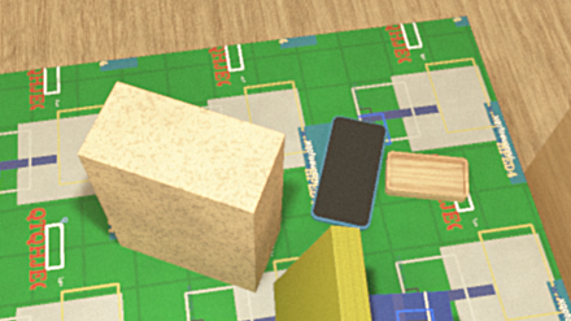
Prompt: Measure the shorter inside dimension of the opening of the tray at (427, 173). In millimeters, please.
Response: 45

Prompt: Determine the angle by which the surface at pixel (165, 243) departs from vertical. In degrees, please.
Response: 0

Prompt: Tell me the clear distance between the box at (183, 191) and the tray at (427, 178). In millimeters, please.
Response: 132

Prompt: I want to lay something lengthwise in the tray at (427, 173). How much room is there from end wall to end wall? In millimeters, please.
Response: 87

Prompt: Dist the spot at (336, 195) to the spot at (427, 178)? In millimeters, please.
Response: 111

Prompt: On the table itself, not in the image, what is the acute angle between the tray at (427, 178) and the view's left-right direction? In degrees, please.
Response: 5

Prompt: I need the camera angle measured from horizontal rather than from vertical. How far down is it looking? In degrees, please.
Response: 61

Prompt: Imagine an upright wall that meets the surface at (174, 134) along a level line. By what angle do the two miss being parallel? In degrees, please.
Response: 90

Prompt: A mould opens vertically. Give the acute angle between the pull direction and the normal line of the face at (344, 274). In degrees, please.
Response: 18

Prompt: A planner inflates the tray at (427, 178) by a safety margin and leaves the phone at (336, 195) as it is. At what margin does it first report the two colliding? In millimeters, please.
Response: 5

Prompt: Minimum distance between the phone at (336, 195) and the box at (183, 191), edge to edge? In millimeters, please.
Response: 39

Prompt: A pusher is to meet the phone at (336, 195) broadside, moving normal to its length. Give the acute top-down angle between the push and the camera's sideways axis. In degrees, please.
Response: 10

